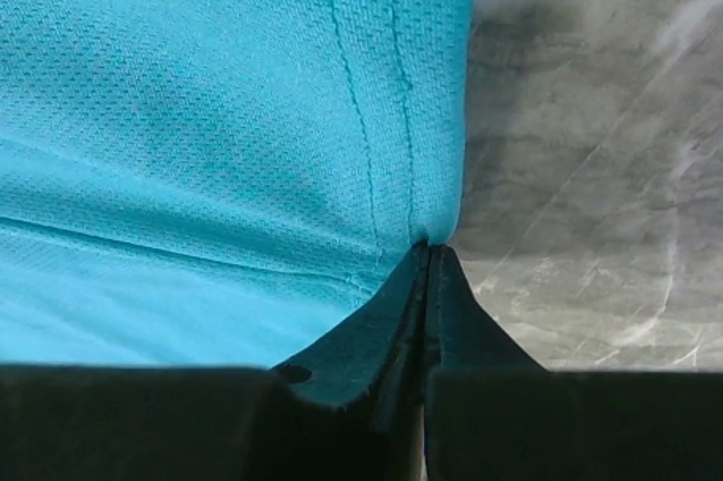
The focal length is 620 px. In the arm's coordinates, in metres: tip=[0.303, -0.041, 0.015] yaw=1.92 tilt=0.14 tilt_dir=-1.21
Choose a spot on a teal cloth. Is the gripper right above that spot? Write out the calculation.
Teal cloth: pixel (200, 27)
Going straight down, the gripper lands at: (433, 248)
Gap right in the image ~ -0.039 m
Gap up in the image ~ 0.061 m
Image right, in the arm's axes = (cos(yaw), sin(yaw)) = (cos(1.92), sin(1.92)) = (-0.342, 0.940)
Image up, in the arm's axes = (-sin(yaw), cos(yaw)) = (-0.940, -0.342)
Move = gap right * image right + gap up * image up = -0.039 * (-0.342, 0.940) + 0.061 * (-0.940, -0.342) = (-0.044, -0.058) m
Target = tip + move = (0.303, -0.041) + (-0.044, -0.058) = (0.259, -0.099) m
Distance to move = sqrt((-0.044)**2 + (-0.058)**2) = 0.073 m
Lined up (within 0.02 m)? 0.073 >= 0.02, so no
